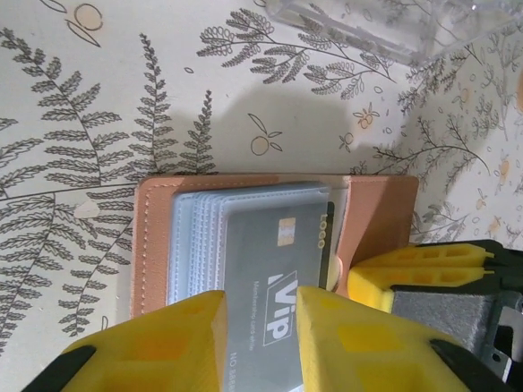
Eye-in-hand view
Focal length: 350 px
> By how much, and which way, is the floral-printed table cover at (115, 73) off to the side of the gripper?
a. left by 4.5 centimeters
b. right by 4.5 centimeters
a.
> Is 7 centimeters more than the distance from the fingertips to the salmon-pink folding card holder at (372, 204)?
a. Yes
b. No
b.
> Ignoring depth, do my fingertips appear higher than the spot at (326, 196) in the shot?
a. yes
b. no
b.
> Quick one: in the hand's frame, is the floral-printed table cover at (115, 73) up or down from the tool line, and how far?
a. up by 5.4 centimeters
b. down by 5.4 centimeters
a.
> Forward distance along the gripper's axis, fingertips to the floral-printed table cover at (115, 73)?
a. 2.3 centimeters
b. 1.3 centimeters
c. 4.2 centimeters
c.
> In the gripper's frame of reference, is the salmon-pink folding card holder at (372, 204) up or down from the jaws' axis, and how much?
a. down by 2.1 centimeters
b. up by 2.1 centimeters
a.
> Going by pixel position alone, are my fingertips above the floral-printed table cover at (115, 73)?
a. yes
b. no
b.
